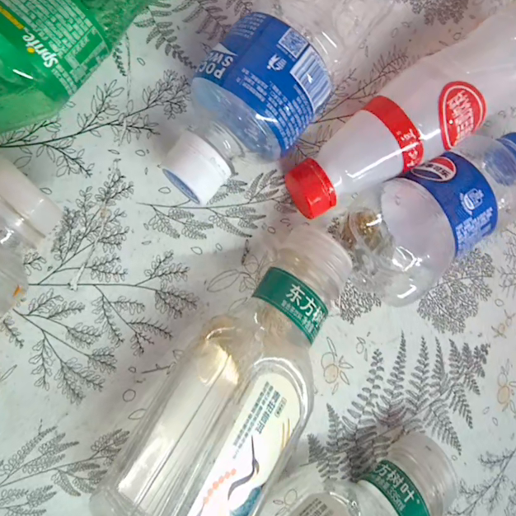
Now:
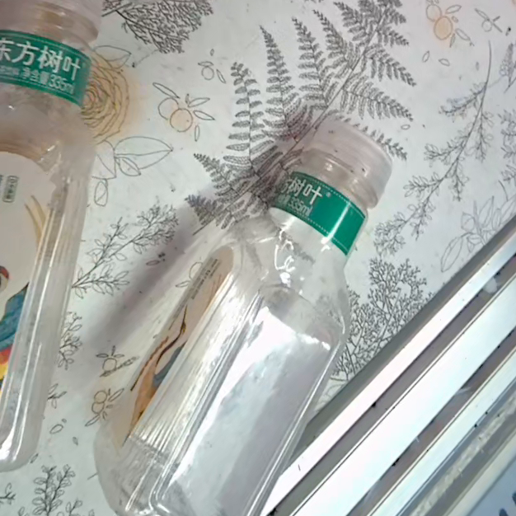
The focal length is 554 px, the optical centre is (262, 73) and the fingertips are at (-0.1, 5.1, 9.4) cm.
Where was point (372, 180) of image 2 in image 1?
[444, 500]
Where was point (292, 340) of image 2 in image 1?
out of view
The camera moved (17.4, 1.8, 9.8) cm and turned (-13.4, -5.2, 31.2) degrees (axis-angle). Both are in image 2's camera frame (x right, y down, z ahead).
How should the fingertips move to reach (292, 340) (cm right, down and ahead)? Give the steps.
In image 1: out of view, so can't triangulate
Estimated depth ≈ 22.0 cm
Right of the camera ≈ 1.2 cm
Down from the camera ≈ 9.9 cm
From the fingertips = (right, down, depth) − fingertips = (1.2, 9.9, 22.0) − (-0.1, 5.1, 9.4) = (1.3, 4.8, 12.6) cm
Between the fingers? no
